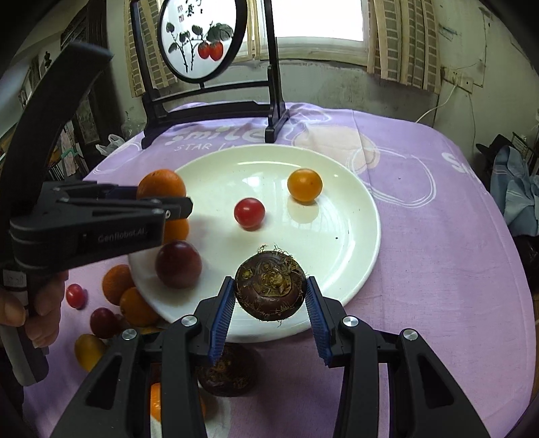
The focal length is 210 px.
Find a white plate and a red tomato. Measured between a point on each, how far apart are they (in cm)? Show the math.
White plate: at (332, 238), depth ≈ 19.9 cm
Red tomato: at (249, 212), depth ≈ 19.9 cm
Difference in the image plane ≈ 8.5 cm
Depth difference = 19.9 - 19.9 = 0.0 cm
Straight-line distance = sqrt(difference in the image plane^2 + depth difference^2) = sqrt(8.5^2 + 0.0^2) = 8.5 cm
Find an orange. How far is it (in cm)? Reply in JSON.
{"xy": [135, 309], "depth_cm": 13.2}
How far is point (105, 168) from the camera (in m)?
0.371
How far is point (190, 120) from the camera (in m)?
0.437
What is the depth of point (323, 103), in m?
0.866
